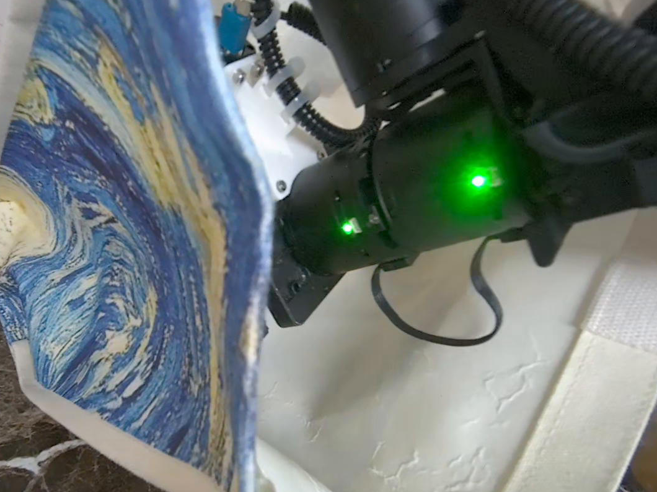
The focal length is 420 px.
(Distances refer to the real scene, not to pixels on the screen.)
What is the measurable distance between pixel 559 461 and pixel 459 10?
191mm

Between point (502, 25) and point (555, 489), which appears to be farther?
point (555, 489)

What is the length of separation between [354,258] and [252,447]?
0.382 feet

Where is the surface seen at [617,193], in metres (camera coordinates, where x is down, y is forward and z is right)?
(-0.012, 0.126, 0.074)

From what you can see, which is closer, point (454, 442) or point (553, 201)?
point (553, 201)

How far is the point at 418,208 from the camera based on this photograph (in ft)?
0.50

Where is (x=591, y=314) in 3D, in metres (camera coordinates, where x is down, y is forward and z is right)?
(0.033, 0.225, 0.125)

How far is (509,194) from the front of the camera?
0.459 ft

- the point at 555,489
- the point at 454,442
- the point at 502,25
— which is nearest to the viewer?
the point at 502,25

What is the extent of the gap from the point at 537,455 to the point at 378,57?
18.7 cm

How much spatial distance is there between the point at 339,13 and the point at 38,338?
0.735ft

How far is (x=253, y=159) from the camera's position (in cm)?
6.9

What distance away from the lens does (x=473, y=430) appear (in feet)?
0.75

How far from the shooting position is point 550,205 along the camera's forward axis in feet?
0.45

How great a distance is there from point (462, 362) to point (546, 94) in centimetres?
15.5

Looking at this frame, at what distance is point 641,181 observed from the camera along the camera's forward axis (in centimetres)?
12.0

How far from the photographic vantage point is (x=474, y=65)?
0.449 feet

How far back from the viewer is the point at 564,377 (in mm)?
226

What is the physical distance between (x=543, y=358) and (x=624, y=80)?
15.5cm

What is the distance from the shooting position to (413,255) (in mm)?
172

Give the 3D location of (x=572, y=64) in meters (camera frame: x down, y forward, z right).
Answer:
(-0.041, 0.119, 0.058)

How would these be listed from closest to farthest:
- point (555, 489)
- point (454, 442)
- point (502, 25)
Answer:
point (502, 25)
point (555, 489)
point (454, 442)
